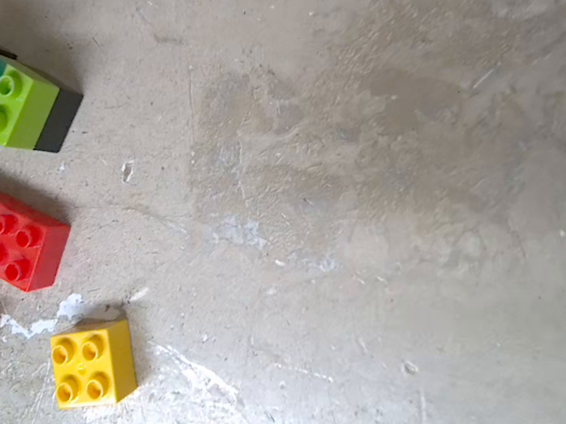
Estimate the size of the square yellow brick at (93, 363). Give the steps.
True size ≈ 3.6 cm
Endpoints: (53, 368), (132, 359)
Size in the image = √((132 - 53)² + (368 - 359)²) = 80 px
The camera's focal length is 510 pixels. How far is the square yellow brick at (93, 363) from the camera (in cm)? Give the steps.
Depth = focal length · true size / size in the image = 510 · 3.6 / 80 = 22.9 cm
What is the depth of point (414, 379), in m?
0.21
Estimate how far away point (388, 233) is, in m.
0.22
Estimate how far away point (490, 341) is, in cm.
20.4
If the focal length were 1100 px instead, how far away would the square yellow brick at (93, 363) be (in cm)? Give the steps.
Depth = focal length · true size / size in the image = 1100 · 3.6 / 80 = 49.5 cm
